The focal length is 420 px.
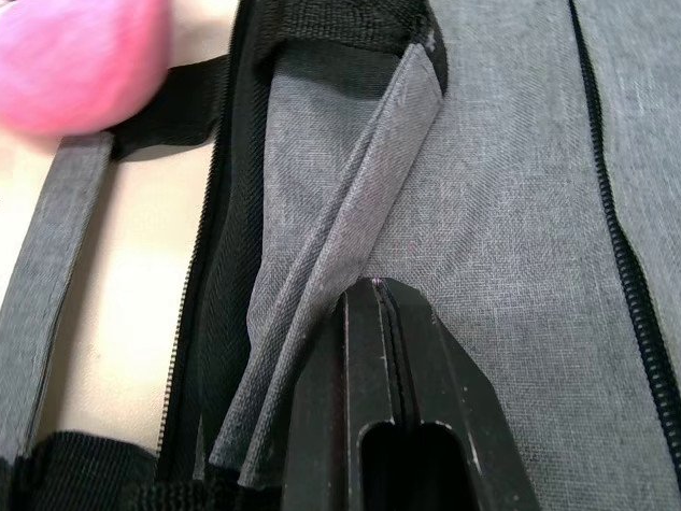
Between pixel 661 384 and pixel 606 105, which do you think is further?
pixel 606 105

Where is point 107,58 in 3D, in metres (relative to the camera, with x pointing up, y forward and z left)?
(0.057, 0.120, 0.068)

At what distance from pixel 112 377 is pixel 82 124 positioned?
7.9cm

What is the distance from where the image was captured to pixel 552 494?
0.075 metres

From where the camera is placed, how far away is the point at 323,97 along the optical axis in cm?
11.5

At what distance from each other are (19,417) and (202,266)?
0.173 feet

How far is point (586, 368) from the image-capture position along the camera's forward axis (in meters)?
0.084

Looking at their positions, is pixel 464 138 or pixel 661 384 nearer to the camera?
pixel 661 384

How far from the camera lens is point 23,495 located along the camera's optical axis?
8.8cm

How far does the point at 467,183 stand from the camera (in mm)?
106

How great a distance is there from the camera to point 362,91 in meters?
0.112

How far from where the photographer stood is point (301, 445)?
5.6 cm

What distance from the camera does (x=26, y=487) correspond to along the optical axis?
89 millimetres

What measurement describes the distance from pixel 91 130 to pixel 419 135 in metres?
0.103

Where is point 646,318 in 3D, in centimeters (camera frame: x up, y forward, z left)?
(-1.3, 8.5, -6.2)

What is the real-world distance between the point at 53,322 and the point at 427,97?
0.111 meters

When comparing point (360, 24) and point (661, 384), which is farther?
point (360, 24)

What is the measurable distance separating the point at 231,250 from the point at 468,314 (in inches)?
2.23

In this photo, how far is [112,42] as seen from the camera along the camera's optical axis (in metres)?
0.119

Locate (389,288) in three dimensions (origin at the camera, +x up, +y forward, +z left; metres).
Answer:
(-0.007, 0.085, -0.010)

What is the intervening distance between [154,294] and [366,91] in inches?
3.17
